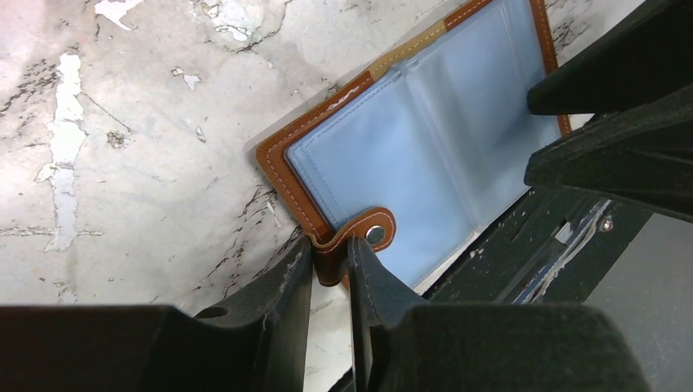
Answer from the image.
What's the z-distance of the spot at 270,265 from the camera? 14.7 cm
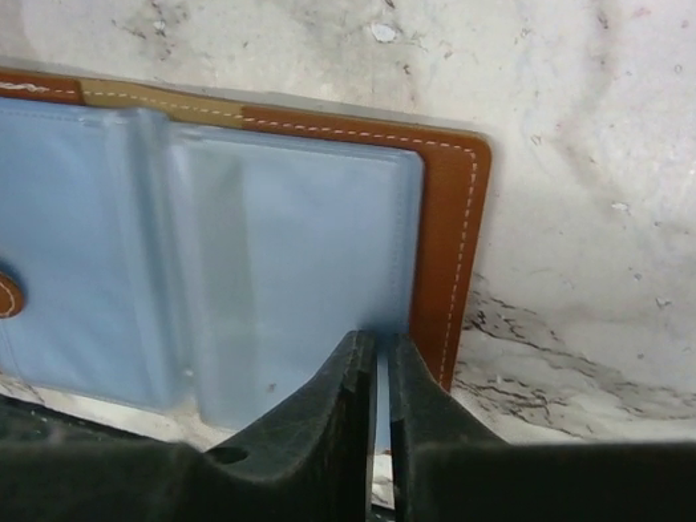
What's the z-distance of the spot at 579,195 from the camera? 12.9 cm
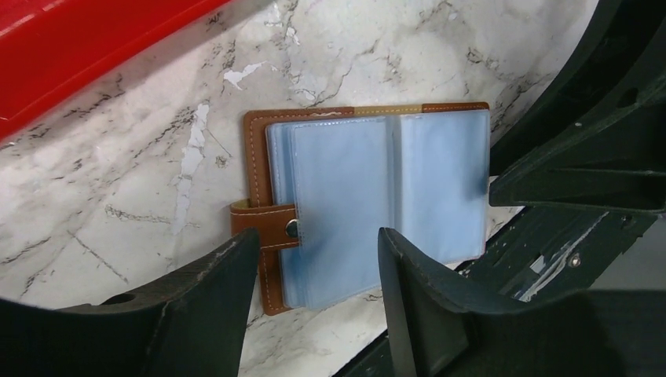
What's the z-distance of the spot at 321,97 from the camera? 17.2 cm
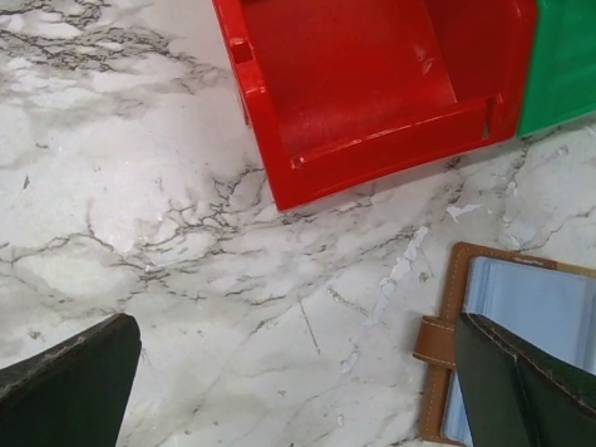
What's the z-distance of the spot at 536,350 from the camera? 10.8 cm
